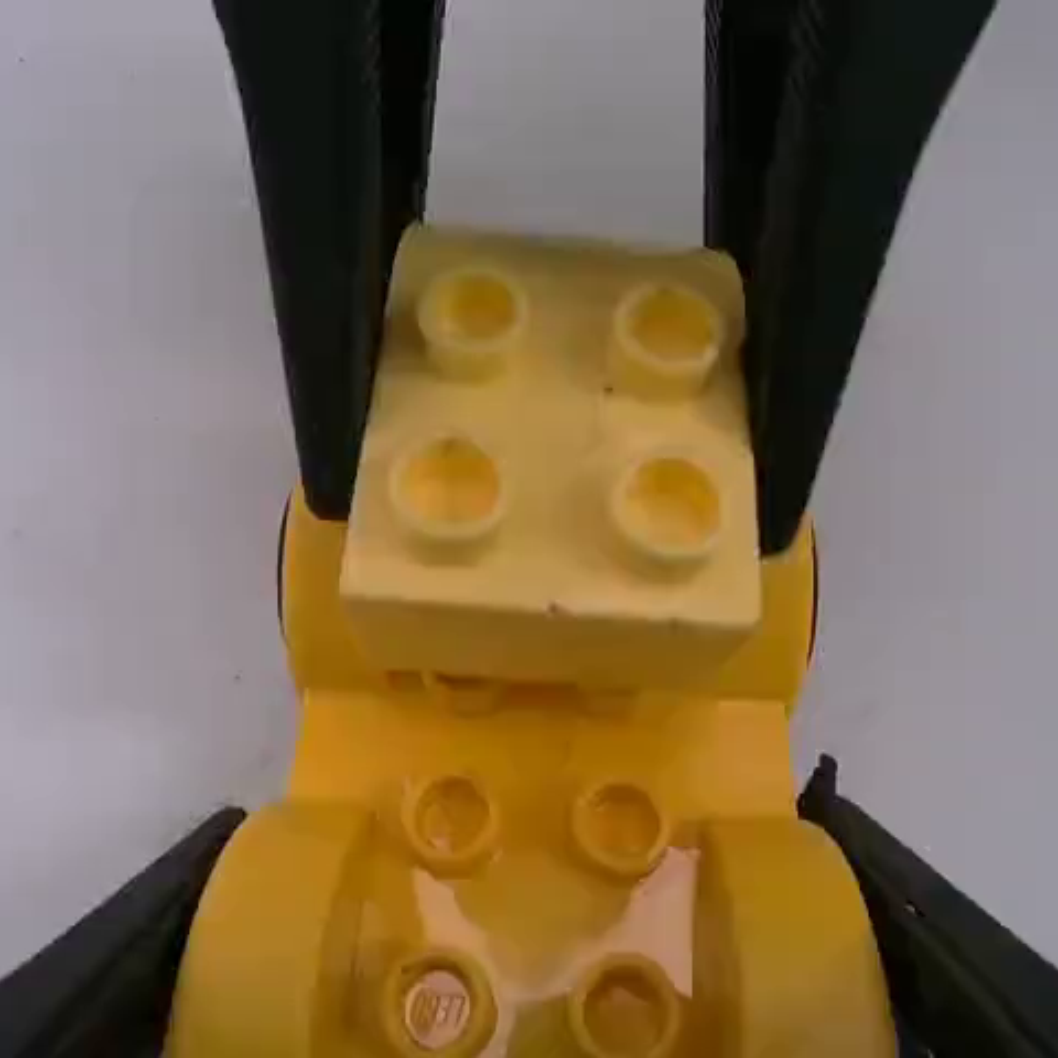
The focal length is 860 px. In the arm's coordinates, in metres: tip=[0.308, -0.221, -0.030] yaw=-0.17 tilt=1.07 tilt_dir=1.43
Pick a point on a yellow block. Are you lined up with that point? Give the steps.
Yellow block: pixel (554, 519)
Going straight down, the gripper lands at: (530, 849)
Gap right in the image ≈ 0.005 m
Gap up in the image ≈ 0.013 m
Image right, in the arm's axes = (cos(yaw), sin(yaw)) = (cos(-0.17), sin(-0.17)) = (0.986, -0.169)
Image up, in the arm's axes = (-sin(yaw), cos(yaw)) = (0.169, 0.986)
Move = gap right × image right + gap up × image up = 0.005 × (0.986, -0.169) + 0.013 × (0.169, 0.986) = (0.007, 0.012) m
New position = tip + move = (0.308, -0.221) + (0.007, 0.012) = (0.315, -0.209) m
Length of the move = √(0.007² + 0.012²) = 0.014 m
Lined up (within 0.02 m)? 0.014 < 0.02, so yes
